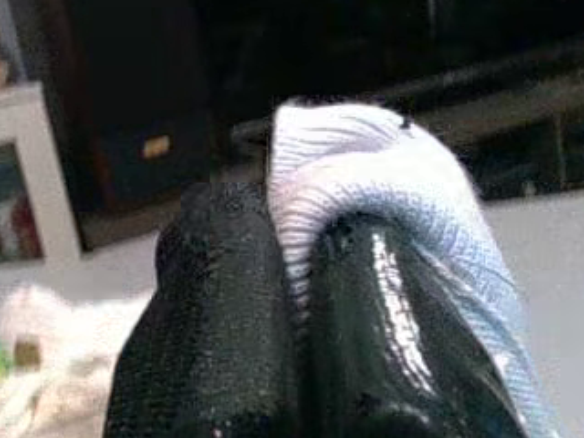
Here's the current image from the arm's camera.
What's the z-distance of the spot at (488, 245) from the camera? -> Approx. 3.7 inches.
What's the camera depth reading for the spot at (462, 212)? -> Approx. 3.6 inches.
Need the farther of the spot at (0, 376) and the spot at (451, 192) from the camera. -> The spot at (0, 376).
